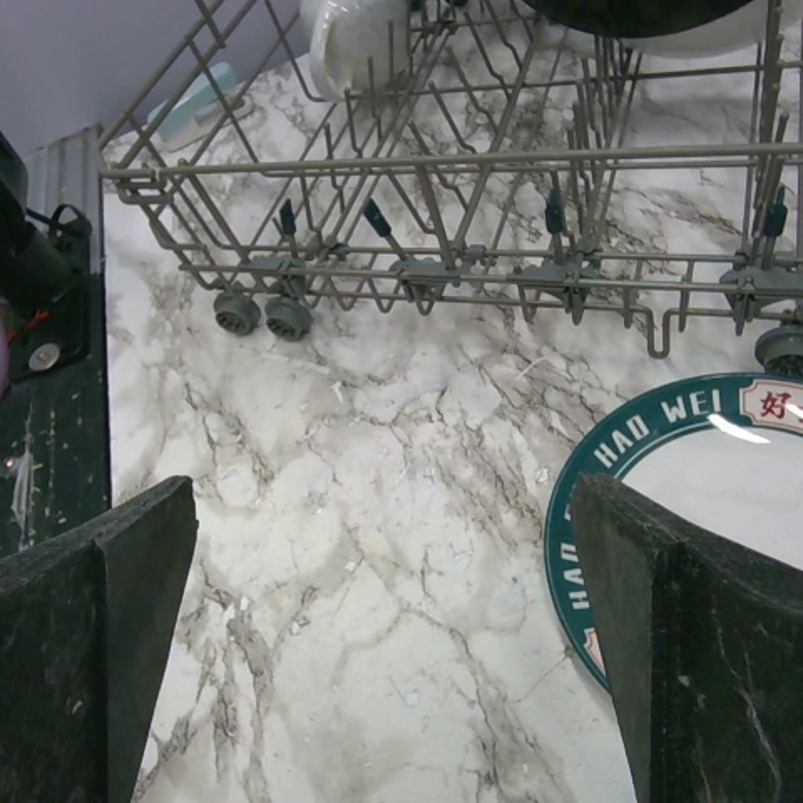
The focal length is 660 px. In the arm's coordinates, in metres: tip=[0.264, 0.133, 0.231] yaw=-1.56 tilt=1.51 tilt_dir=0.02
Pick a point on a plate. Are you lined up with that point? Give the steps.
Plate: pixel (797, 469)
Going straight down, the gripper lands at: (504, 693)
Error right in the picture ≈ 0.165 m
Error up in the picture ≈ 0.097 m
Picture right, in the arm's axes = (cos(yaw), sin(yaw)) = (cos(-1.56), sin(-1.56)) = (0.011, -1.000)
Picture up, in the arm's axes = (-sin(yaw), cos(yaw)) = (1.000, 0.011)
Move = error right × picture right + error up × picture up = 0.165 × (0.011, -1.000) + 0.097 × (1.000, 0.011) = (0.099, -0.164) m
Goal = tip + move = (0.264, 0.133) + (0.099, -0.164) = (0.363, -0.031) m
Length of the move = √(0.099² + (-0.164)²) = 0.192 m
Lined up (within 0.02 m)? 0.192 ≥ 0.02, so no
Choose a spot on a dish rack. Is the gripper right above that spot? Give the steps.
Dish rack: pixel (409, 201)
Going straight down, the gripper lands at: (504, 693)
Error right in the picture ≈ -0.038 m
Error up in the picture ≈ 0.365 m
Picture right, in the arm's axes = (cos(yaw), sin(yaw)) = (cos(-1.56), sin(-1.56)) = (0.011, -1.000)
Picture up, in the arm's axes = (-sin(yaw), cos(yaw)) = (1.000, 0.011)
Move = error right × picture right + error up × picture up = -0.038 × (0.011, -1.000) + 0.365 × (1.000, 0.011) = (0.365, 0.042) m
Goal = tip + move = (0.264, 0.133) + (0.365, 0.042) = (0.629, 0.175) m
Length of the move = √(0.365² + 0.042²) = 0.367 m
Lined up (within 0.02 m)? 0.367 ≥ 0.02, so no
